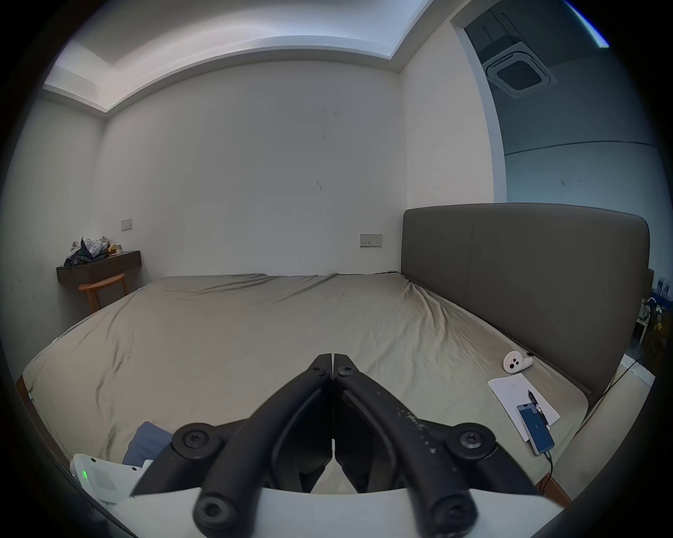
1. Which one is deeper in the image, the spot at pixel (418, 181) or the spot at pixel (441, 412)? Reply in plain English.
The spot at pixel (418, 181) is more distant.
2. Distance from camera to the spot at pixel (362, 188): does it exceed 58 centimeters?
yes
3. Tell which is farther away: the spot at pixel (281, 316) or the spot at pixel (234, 107). Reply in plain English.
The spot at pixel (234, 107) is further away.
4. From where this photo was taken, how far away is the spot at pixel (458, 263) in centimetres? No need to be exact. Reply in plain English.
86 centimeters.
5. How far is the spot at pixel (381, 165) from where the picture was taken in centimetres? No need to be exact. Reply in plain English.
The camera is 136 centimeters from the spot at pixel (381, 165).
6. Could you tell me how far apart the spot at pixel (362, 188) and the spot at pixel (418, 181) really are in centimetres? No need to be exact. Reply in plain English.
Around 42 centimeters, point to point.
7. need distance the spot at pixel (234, 107) to the spot at pixel (458, 263)
Give it in centimetres. No need to be exact. Reply in plain English.
Roughly 188 centimeters.
